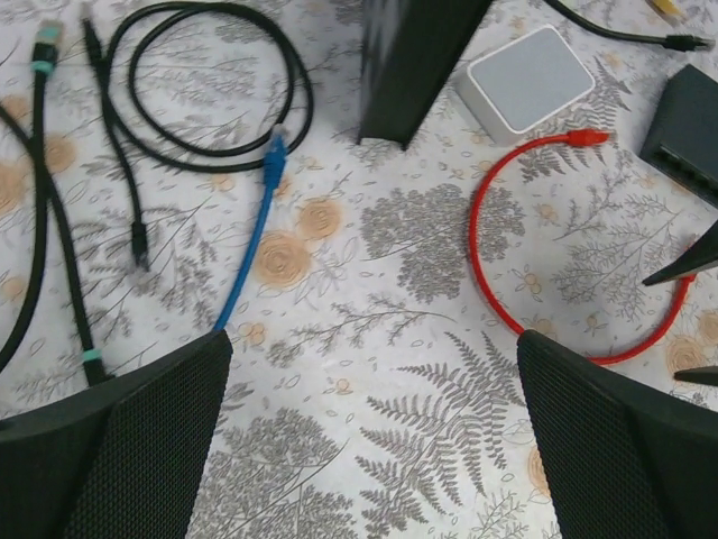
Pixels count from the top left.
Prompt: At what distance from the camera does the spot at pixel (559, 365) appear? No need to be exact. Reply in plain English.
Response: Around 114 mm.

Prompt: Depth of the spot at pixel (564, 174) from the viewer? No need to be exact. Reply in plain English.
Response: It's roughly 392 mm from the lens.

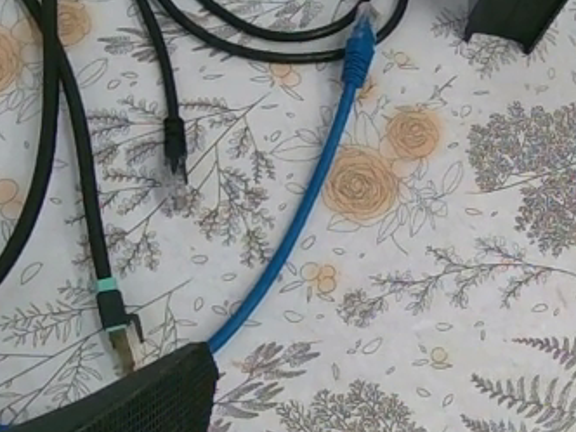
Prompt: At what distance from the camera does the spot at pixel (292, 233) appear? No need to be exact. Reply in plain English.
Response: Around 355 mm.

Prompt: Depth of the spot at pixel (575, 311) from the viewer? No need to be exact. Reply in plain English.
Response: It's roughly 357 mm from the lens.

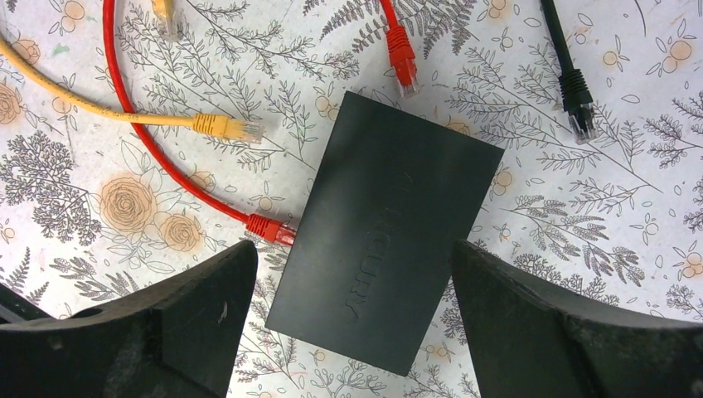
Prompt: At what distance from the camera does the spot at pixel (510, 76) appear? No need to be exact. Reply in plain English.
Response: Around 226 mm.

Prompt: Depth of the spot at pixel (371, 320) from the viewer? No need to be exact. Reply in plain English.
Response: It's roughly 230 mm from the lens.

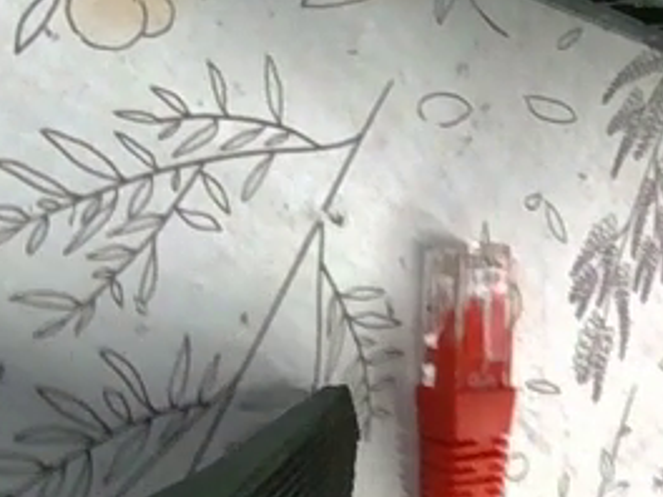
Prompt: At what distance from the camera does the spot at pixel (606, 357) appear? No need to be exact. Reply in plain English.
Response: Around 195 mm.

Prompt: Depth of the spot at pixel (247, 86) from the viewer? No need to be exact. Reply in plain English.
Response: It's roughly 149 mm from the lens.

